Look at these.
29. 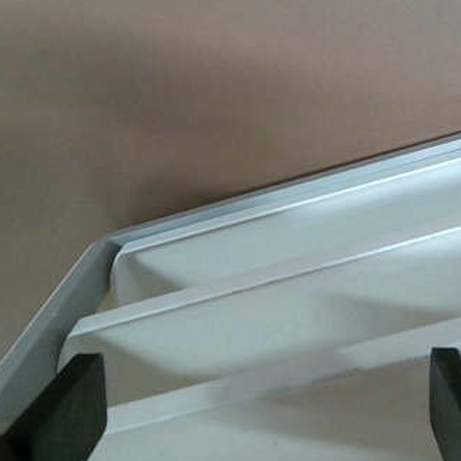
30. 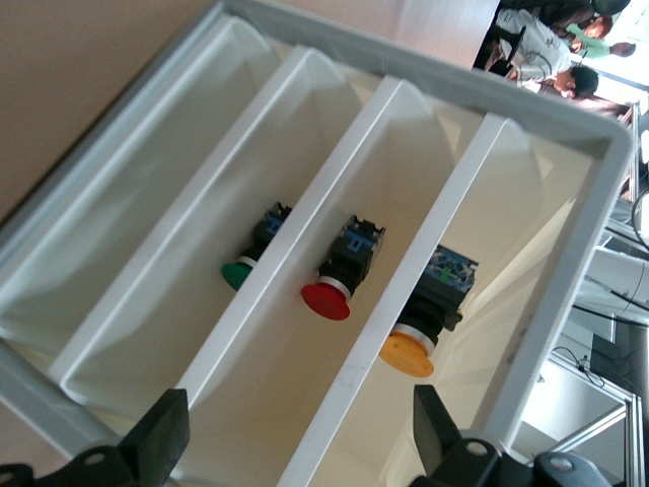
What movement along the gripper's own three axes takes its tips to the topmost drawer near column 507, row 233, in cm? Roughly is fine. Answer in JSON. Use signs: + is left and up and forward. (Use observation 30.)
{"left_cm": -16, "up_cm": 6, "forward_cm": 17}

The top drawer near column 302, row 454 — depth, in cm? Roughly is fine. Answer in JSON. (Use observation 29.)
{"answer_cm": 18}

